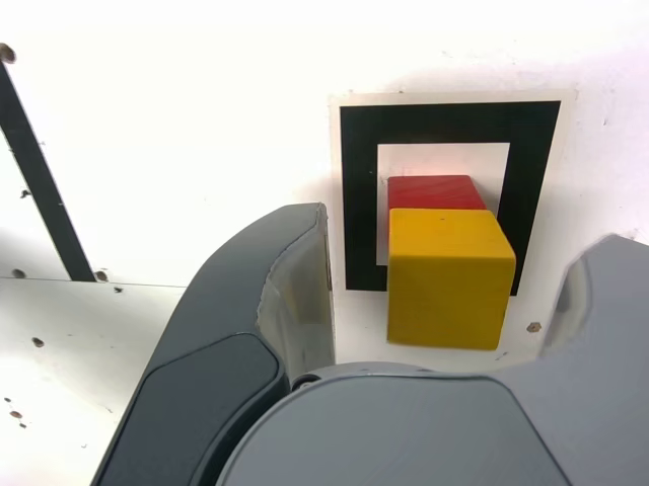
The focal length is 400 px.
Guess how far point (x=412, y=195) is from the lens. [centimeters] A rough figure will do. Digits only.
18
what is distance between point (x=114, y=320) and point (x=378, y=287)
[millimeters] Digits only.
191
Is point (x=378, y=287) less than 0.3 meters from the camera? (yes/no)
Yes
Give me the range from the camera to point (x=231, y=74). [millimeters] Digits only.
187
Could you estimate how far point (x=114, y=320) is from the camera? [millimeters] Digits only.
282
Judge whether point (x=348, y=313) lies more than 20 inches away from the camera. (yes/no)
No
